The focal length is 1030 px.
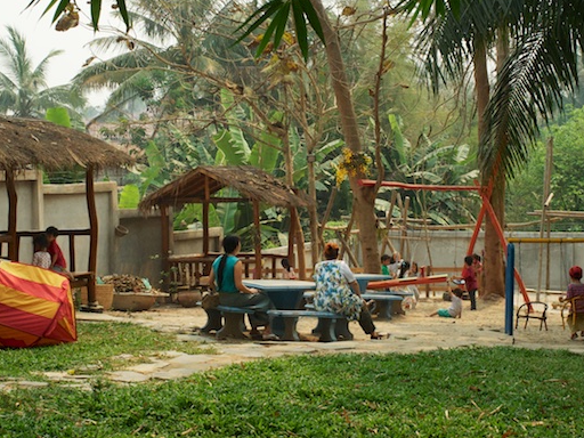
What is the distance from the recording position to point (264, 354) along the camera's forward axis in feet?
33.5

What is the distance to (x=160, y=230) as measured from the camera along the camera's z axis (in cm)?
1942

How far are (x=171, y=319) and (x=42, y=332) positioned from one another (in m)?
3.88

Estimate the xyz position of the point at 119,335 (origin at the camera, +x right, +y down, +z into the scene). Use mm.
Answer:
(-1931, 1306, 11510)

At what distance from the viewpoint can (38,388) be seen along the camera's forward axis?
745cm

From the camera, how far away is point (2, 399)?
22.4 ft

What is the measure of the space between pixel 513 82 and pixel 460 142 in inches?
378

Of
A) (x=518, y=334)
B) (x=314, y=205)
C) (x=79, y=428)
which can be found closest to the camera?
(x=79, y=428)

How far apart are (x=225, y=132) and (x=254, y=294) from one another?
1214 cm

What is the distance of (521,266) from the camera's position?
26.5 meters

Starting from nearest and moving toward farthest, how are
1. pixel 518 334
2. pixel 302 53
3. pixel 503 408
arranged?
pixel 302 53
pixel 503 408
pixel 518 334

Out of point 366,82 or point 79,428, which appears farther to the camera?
point 366,82

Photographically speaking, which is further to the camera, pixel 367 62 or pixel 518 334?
pixel 367 62

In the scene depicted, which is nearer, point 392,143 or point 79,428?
point 79,428

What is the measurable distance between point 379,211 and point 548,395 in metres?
21.6

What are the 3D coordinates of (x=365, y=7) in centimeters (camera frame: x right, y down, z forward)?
(183, -526, 2571)

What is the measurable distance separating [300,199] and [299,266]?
1.22 metres

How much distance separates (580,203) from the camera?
30654mm

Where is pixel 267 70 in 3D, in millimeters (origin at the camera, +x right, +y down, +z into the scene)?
(-448, -2710, 18804)

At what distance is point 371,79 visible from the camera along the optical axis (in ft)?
90.1

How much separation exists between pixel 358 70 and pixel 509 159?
1409cm

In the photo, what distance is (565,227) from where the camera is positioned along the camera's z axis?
98.3 feet

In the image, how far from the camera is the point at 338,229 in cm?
2337
